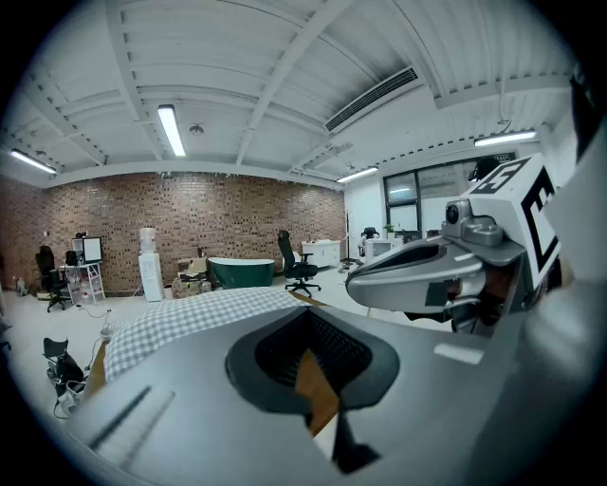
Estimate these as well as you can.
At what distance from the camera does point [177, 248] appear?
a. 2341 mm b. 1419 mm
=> a.
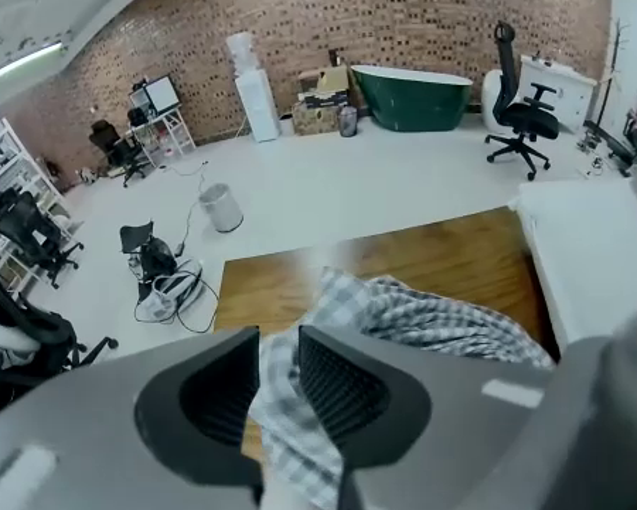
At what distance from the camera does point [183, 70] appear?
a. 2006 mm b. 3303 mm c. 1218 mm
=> a.
